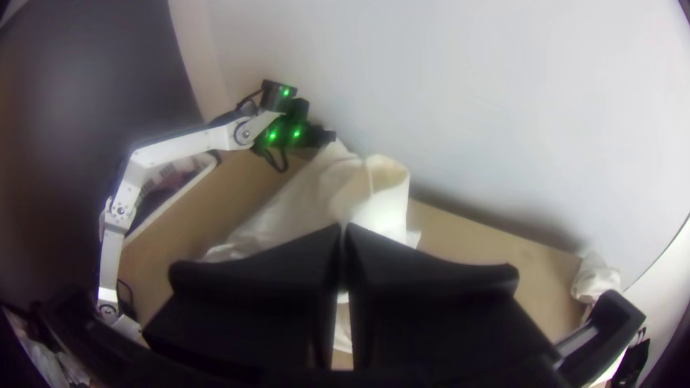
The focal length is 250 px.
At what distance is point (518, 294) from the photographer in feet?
1.069

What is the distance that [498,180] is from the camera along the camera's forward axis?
1.708 feet

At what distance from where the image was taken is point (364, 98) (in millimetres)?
635

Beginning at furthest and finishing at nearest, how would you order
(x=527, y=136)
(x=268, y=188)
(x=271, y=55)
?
(x=271, y=55)
(x=268, y=188)
(x=527, y=136)

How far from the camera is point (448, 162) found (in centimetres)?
58.5

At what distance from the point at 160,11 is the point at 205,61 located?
0.610 metres

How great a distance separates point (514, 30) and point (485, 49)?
0.076m

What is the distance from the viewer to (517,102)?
1.302 feet

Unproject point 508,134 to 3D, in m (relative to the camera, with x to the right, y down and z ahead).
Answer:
(0.351, -0.065, 0.447)

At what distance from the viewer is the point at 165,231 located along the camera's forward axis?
54.6 centimetres

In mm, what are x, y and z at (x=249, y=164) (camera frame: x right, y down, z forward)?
(-308, 1, 747)

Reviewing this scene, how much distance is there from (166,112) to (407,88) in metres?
1.525

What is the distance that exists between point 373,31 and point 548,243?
734 millimetres

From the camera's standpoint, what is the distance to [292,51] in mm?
680

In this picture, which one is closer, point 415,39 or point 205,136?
point 205,136

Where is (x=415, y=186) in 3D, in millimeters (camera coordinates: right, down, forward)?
(203, 64, 704)

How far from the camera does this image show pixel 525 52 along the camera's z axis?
0.331 m

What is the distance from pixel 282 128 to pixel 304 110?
0.193ft

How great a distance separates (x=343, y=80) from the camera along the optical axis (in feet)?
2.088

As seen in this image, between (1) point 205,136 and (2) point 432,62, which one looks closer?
(1) point 205,136

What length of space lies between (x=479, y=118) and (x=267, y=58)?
0.684 meters

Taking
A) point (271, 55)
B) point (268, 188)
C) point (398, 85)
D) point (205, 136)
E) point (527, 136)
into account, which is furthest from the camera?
point (271, 55)

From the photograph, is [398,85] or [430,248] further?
[398,85]
